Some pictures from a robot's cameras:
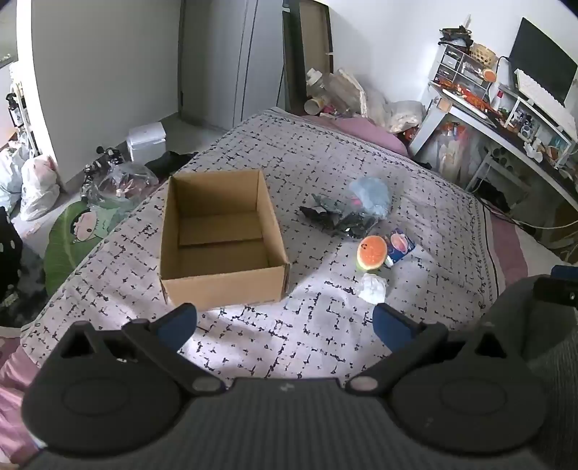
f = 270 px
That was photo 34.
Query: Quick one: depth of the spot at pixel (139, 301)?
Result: 13.8 inches
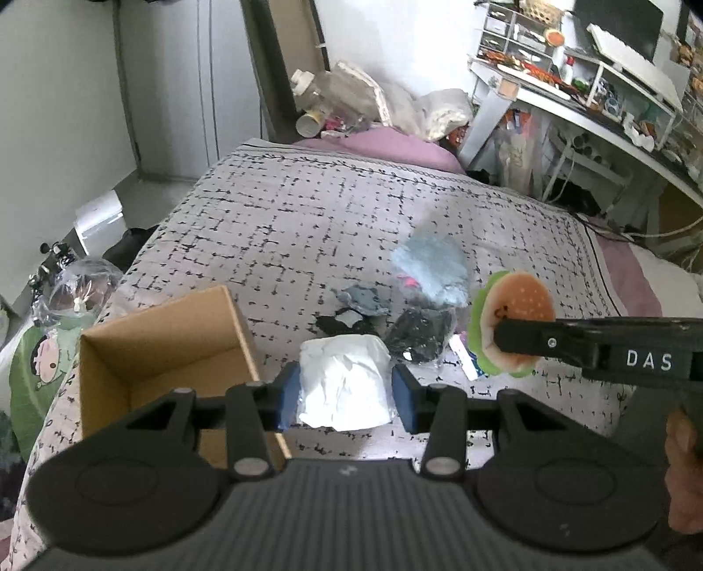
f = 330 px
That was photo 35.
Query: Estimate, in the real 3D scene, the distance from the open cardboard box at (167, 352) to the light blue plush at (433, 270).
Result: 11.3 inches
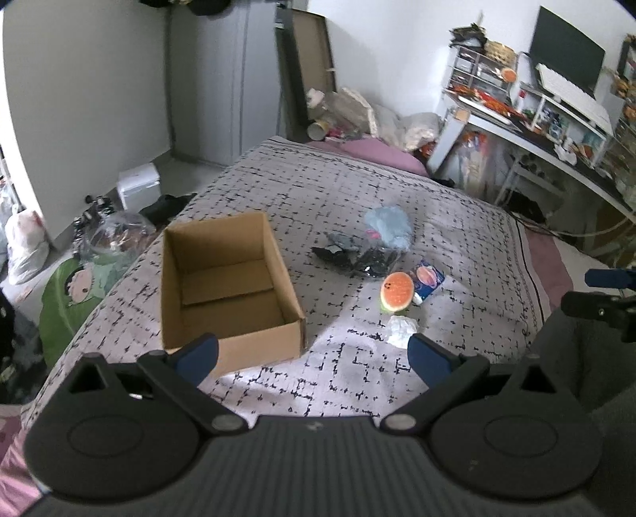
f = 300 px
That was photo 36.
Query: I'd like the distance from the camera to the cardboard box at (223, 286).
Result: 17.1 inches
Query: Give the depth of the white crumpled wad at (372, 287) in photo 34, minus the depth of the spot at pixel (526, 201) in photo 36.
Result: -25.4 inches
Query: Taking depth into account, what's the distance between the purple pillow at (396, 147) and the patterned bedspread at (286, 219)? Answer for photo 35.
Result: 13.5 inches
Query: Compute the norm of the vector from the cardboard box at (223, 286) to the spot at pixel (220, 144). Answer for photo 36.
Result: 51.0 inches
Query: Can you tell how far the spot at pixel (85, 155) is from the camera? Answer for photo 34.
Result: 41.4 inches
